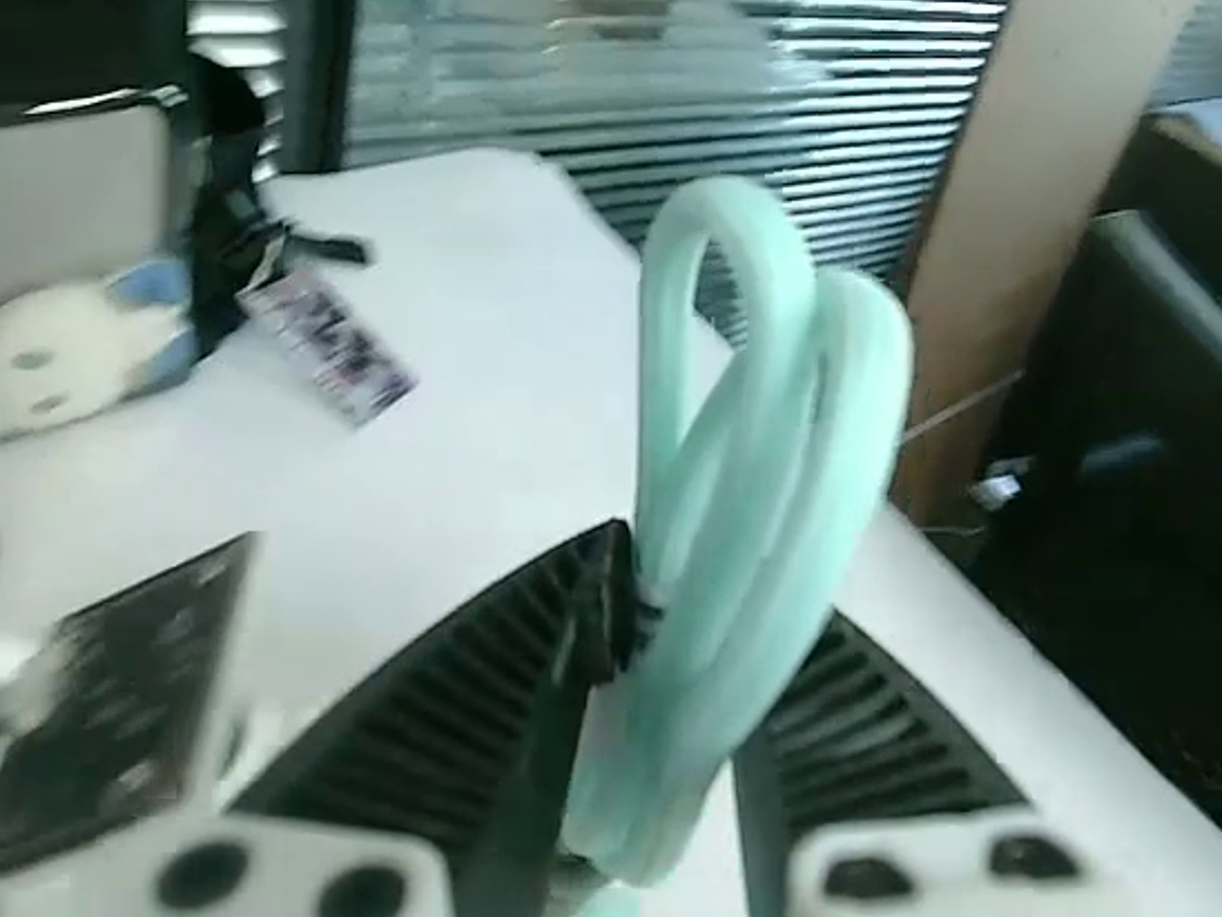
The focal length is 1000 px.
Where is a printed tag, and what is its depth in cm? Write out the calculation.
Location: (342, 355)
Opposite edges: (273, 284), (389, 405)
Span in the image = √((389 − 273)² + (405 − 284)²) = 168 px
Physical span ≈ 9.4 cm
Depth = focal length × physical span ÷ span in the image = 1000 × 9.4 ÷ 168 = 56.0 cm
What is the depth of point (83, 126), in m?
0.423
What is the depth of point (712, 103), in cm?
98.4
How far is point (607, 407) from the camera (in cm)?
64.2
